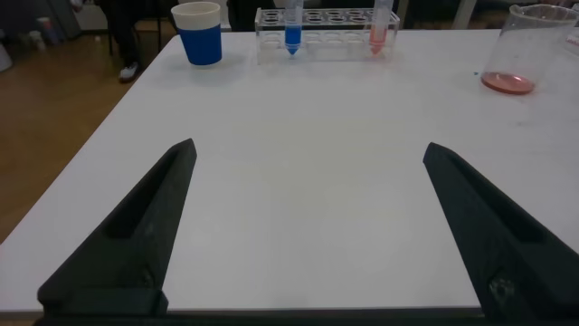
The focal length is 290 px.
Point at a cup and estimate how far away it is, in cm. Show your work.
Location: (202, 43)
Edges: (179, 34), (220, 32)
Span in pixels = sqrt((220 - 179)^2 + (34 - 32)^2) = 41 px
True span: about 6.4 cm
Depth = focal length * true span / span in pixels = 290 * 6.4 / 41 = 45.3 cm
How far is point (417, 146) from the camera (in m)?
0.35
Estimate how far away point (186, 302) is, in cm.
21.9
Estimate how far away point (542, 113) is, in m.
0.39
